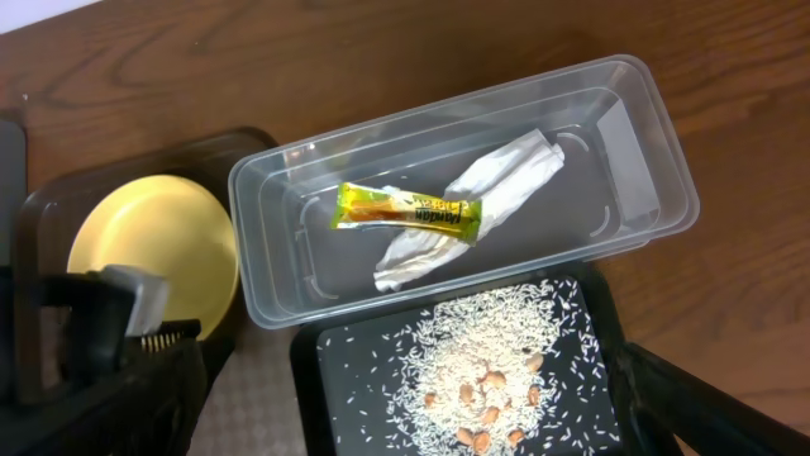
What is the fingertip distance to the white napkin at 508,175? Use a full sentence.
The gap from the gripper tips to the white napkin at 508,175 is around 296 millimeters.
left/right + up/down from the gripper axis to the black tray at 330,381
Use a full sentence.
To face the black tray at 330,381 head-on, the hand should translate 66 millimeters left and 216 millimeters down.
Operator check: the yellow-green sachet wrapper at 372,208 left or right of TCP? Use a full sentence.
To bring the tool in line with the yellow-green sachet wrapper, nudge it left.
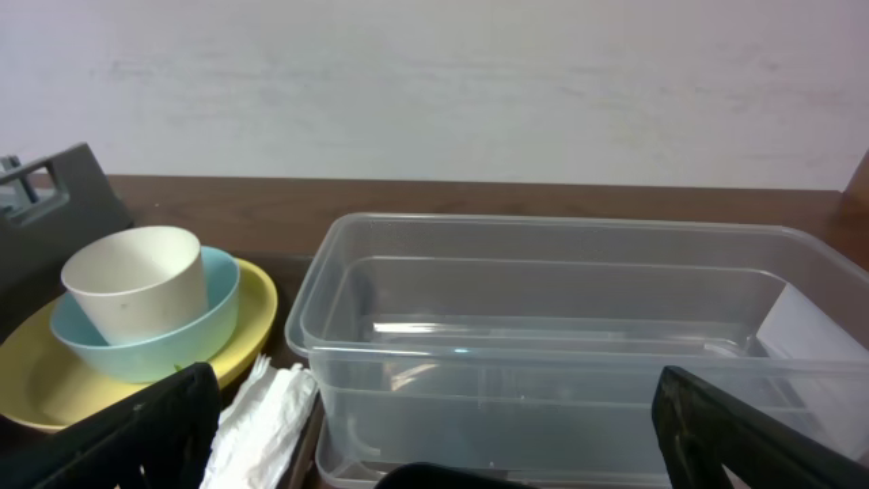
What is the fingertip distance to the white napkin at 261,425? Use a full sentence.
The gap from the gripper tips to the white napkin at 261,425 is around 196 millimeters.
Operator check: the cup left or right of TCP? Use a full sentence.
To bring the tool in line with the cup, nudge it left.
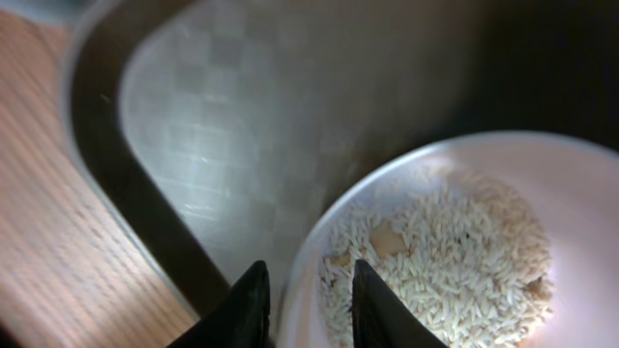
What is the fingertip distance to the white bowl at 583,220? Use a full sentence.
The gap from the gripper tips to the white bowl is around 103 millimeters.
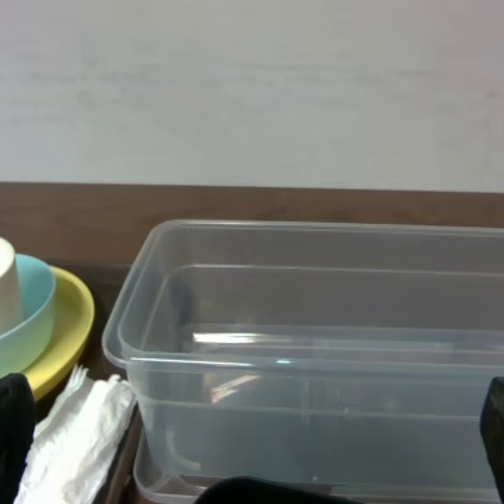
What is the fingertip distance to the white napkin at 80,431? Use a full sentence.
The gap from the gripper tips to the white napkin at 80,431 is around 197 millimeters.
